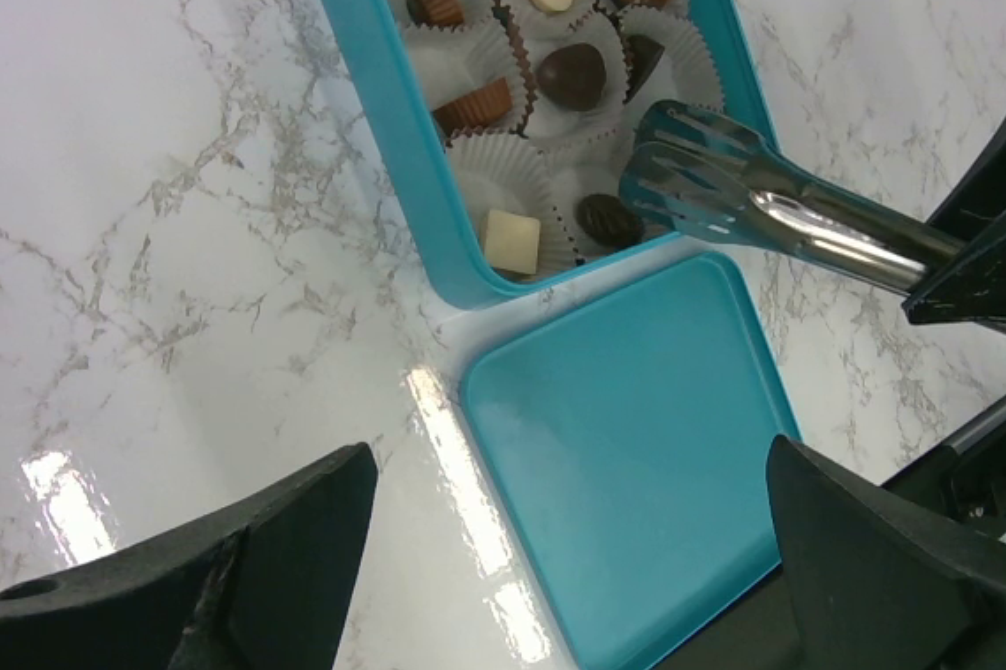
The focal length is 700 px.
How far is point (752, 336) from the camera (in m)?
0.419
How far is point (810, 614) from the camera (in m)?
0.122
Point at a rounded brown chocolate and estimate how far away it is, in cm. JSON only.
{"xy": [605, 216], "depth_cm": 36.0}
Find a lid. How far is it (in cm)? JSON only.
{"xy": [624, 419], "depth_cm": 37.5}
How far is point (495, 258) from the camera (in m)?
0.321
